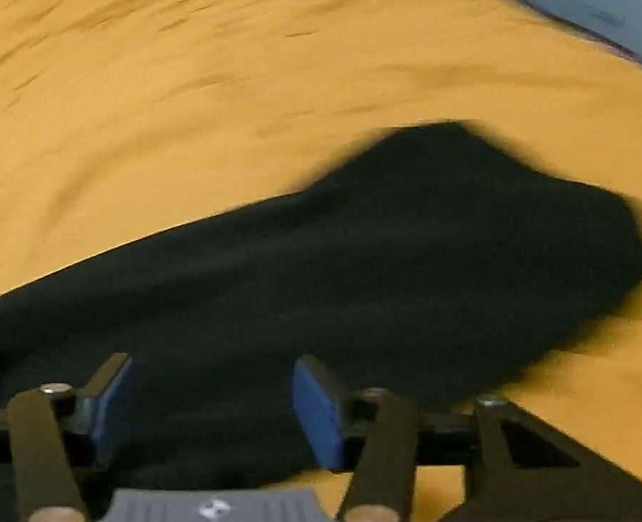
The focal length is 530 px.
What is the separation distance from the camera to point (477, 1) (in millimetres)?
503

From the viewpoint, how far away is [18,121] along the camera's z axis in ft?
1.803

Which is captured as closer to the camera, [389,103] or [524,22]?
[389,103]

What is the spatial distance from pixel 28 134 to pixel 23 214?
19.3cm

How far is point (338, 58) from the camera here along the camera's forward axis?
0.434m

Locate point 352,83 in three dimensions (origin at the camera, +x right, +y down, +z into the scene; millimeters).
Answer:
(27, -133, 388)

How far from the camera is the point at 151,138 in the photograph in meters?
0.388

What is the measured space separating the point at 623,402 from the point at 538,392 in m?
0.032

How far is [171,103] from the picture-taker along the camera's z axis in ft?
1.425

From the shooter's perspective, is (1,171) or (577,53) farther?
(1,171)

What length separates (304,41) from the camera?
1.605ft

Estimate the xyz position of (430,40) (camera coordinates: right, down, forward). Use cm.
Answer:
(10.1, -18.7, 42.8)

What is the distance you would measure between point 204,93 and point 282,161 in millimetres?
159

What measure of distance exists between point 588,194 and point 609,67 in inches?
6.42

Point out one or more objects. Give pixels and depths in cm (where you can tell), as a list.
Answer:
- black pants [294, 259]
- yellow bedspread [151, 102]: 44.9 cm

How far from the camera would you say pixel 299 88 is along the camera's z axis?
0.403 meters

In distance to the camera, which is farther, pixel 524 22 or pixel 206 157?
pixel 524 22

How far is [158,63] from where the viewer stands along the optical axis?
0.543 metres
